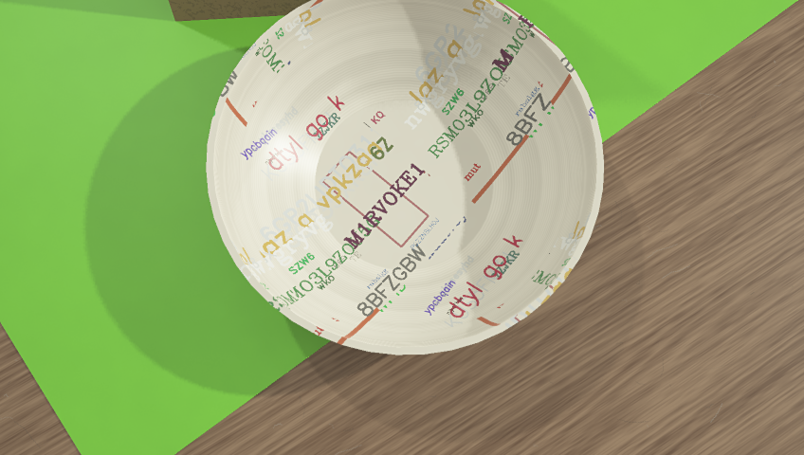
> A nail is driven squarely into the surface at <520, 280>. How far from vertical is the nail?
45 deg.
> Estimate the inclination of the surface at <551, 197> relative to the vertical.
51 deg.
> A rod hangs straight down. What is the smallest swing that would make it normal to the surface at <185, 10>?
70 deg.
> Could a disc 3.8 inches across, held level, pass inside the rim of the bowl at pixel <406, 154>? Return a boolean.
True
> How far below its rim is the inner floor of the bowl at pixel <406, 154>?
1.5 inches.
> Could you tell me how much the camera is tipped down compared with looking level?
76 deg.
